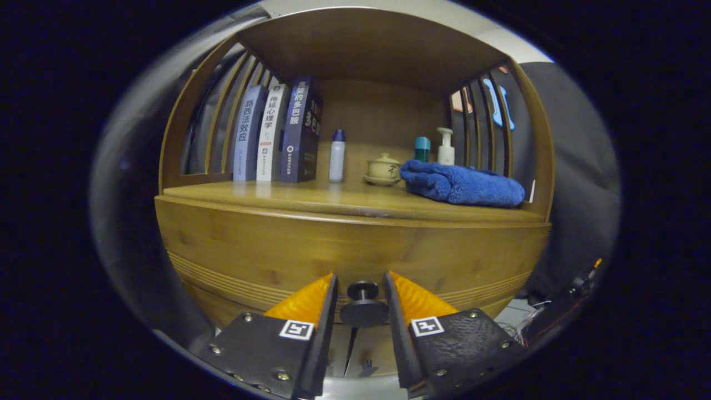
**how far the surface at (349, 209) from the surface at (371, 235)
Use cm. No need to be exact. Answer in JSON.**
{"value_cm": 3}

**For the log: distance between the surface at (242, 169) and the surface at (487, 99)? Use cm. No need to be exact. Answer in JSON.**
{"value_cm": 55}

**Find the real distance, not the image one, between the surface at (427, 315) and the surface at (211, 181). Use cm. No need to be exact. Answer in JSON.**
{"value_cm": 35}

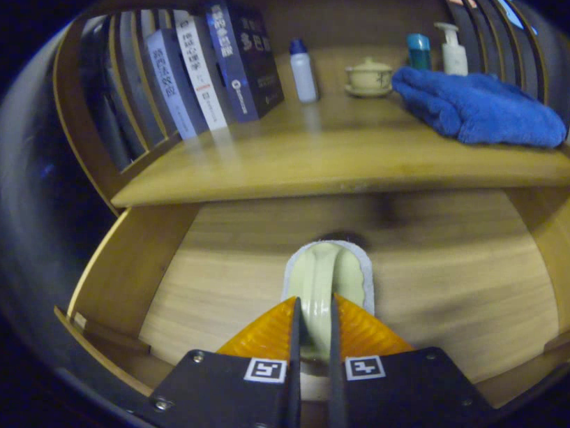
**how far the surface at (458, 180) from the surface at (348, 149)
Use cm. No need to be exact. Answer in JSON.**
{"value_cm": 9}

**For the log: distance between the surface at (184, 108) and the surface at (424, 317)? Use cm. No need to be exact. Answer in JSON.**
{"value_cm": 43}

**Find the real distance, not the image one, between the surface at (253, 94) and the surface at (304, 89). Use cm. No need to be exact. Answer in JSON.**
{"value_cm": 9}

